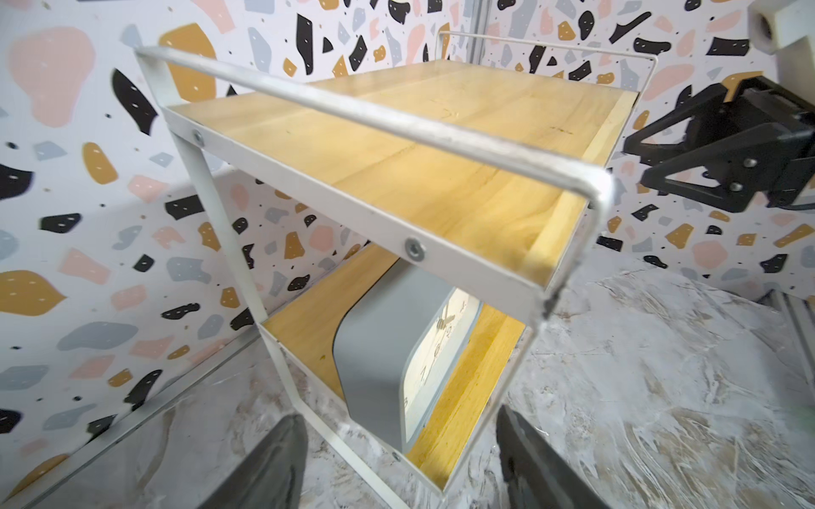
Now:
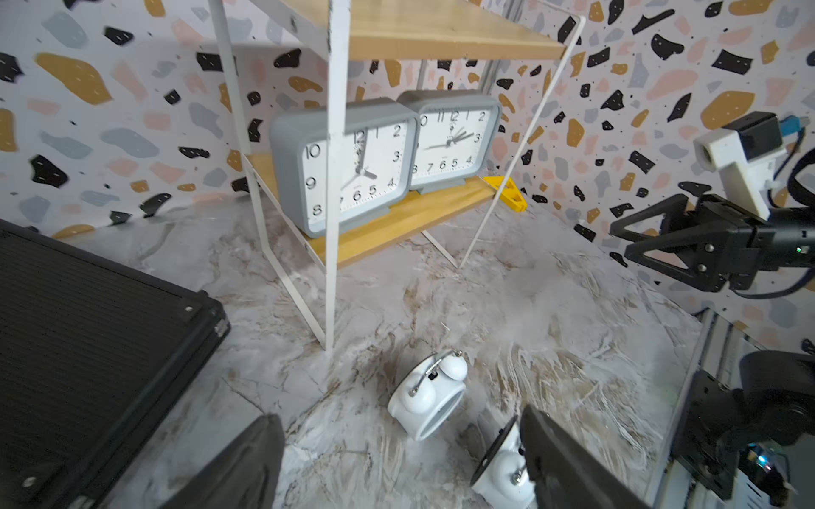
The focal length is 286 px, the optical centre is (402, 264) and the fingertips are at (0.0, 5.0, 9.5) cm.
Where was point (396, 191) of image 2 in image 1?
[469, 311]
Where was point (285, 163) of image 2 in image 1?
[371, 391]
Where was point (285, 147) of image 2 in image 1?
[372, 376]
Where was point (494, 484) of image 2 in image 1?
out of view
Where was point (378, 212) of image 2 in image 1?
[460, 354]
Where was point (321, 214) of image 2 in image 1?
[413, 412]
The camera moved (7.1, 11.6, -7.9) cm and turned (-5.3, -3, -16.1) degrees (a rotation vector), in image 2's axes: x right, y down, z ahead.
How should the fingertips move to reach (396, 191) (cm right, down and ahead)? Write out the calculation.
Match in image 1: (469, 311)
Lens distortion: small
Corrected for the turn = (469, 311) rotated by (5.3, 3, 16.1) degrees = (472, 304)
Disparity in y = 304 - 191 = 113 px
Pixels from centre = 304 - 264 = 40 px
Depth = (focal length * move down - pixels from centre * move ahead) / disparity = (286 * 11.6 - 40 * (-7.9)) / 113 = (3317.6 - (-316)) / 113 = 3633.6 / 113 = 32.2 cm
Right of the camera ~ -0.7 cm
Down from the camera ~ -7.8 cm
Offset = (right, down, depth) - fingertips = (-0.7, -7.8, 32.2) - (0.0, 5.0, 9.5) = (-0.7, -12.8, 22.7) cm
Would closing now pinch that exact spot? no
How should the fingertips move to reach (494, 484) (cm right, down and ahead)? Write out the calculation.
Match in image 1: out of view, so can't triangulate
Depth by eye ~ 25.9 cm
Right of the camera ~ 8.4 cm
Down from the camera ~ 18.7 cm
Offset = (right, down, depth) - fingertips = (8.4, 18.7, 25.9) - (0.0, 5.0, 9.5) = (8.4, 13.7, 16.4) cm
Would closing now pinch that exact spot? no
